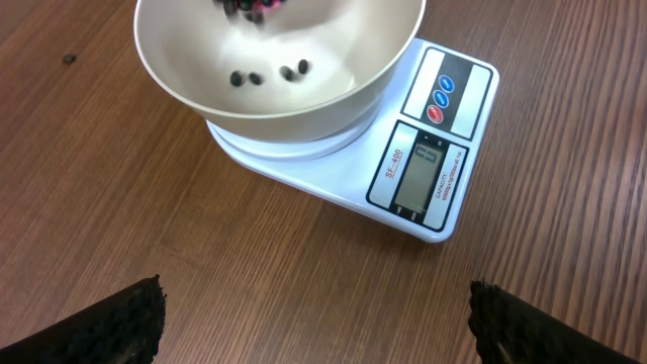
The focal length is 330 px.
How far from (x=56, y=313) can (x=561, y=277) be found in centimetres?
35.8

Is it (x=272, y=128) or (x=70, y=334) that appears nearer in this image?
(x=70, y=334)

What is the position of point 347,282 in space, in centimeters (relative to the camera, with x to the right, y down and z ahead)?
(1.6, 6.9, 22.7)

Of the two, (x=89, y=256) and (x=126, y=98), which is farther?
(x=126, y=98)

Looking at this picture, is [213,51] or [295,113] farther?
[213,51]

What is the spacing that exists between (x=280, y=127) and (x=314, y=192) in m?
0.072

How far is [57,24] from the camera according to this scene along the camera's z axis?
0.341m

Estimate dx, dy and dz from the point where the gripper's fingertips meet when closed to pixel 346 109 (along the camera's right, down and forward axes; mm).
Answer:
(13, -72, 78)

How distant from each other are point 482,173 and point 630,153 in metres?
0.111

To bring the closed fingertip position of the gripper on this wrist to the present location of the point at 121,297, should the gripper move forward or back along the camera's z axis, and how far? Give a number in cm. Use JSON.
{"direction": "back", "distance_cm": 1.8}

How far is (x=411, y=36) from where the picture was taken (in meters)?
0.164

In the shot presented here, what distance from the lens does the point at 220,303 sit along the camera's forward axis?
23.0 centimetres

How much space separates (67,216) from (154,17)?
17.8cm

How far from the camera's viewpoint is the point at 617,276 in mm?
216

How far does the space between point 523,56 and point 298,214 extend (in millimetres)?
234

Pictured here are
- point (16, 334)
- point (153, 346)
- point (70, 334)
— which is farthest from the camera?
point (16, 334)

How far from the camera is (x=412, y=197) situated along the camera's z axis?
0.225 meters

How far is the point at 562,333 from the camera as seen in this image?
6.6 cm

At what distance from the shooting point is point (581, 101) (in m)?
0.261

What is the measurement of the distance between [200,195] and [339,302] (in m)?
0.135

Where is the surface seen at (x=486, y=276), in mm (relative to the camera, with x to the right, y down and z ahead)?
(110, 64, 222)

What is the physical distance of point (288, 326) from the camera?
0.725 ft

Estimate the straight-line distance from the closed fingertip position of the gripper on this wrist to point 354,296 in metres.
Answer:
0.138

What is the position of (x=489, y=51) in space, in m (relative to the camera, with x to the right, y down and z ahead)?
(0.144, -0.115, 0.283)

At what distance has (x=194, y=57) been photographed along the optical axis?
233 mm

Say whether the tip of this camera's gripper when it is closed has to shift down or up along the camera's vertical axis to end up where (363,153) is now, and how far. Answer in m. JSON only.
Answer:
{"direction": "up", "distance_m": 0.055}

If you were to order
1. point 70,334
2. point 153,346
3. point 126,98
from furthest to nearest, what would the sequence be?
point 126,98
point 153,346
point 70,334
